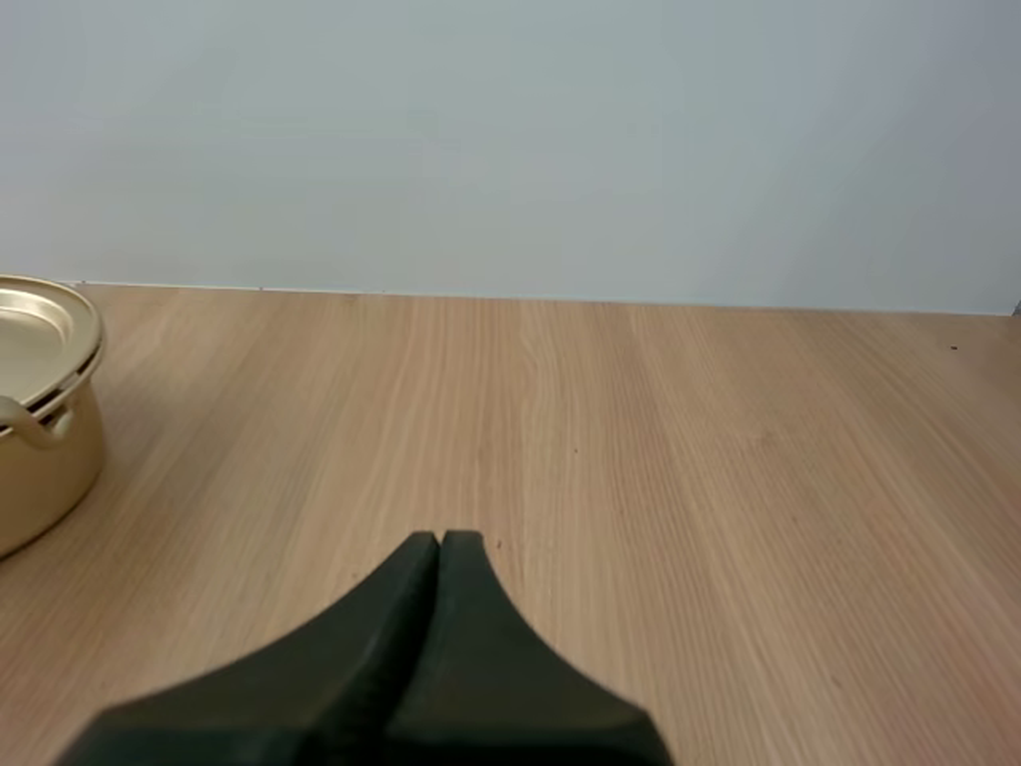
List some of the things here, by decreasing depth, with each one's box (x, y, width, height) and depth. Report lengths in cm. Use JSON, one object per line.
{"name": "gold pot lid", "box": [0, 276, 102, 131], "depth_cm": 29.2}
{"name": "gold metal pot", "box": [0, 276, 104, 279], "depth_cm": 28.7}

